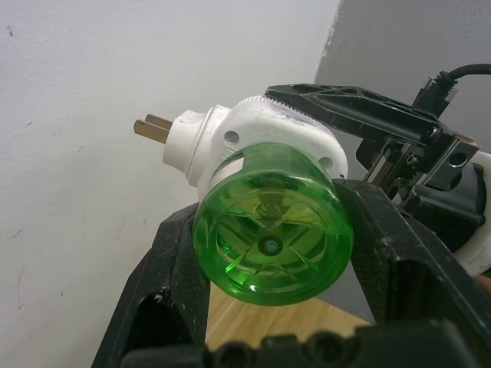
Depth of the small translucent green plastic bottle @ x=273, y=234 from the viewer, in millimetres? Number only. 84
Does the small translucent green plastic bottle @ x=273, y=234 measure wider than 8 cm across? no
